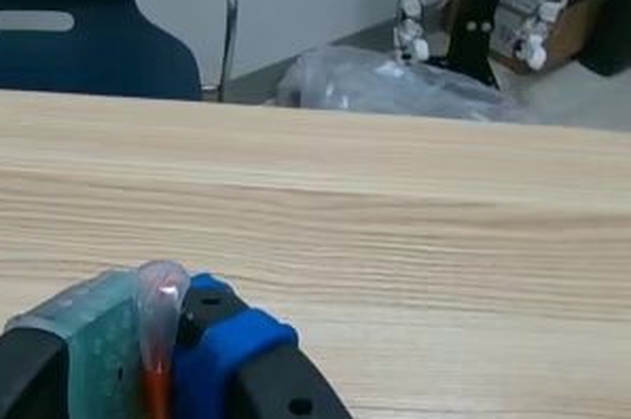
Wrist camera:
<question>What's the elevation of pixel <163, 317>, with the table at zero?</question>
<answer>7.3 inches.</answer>
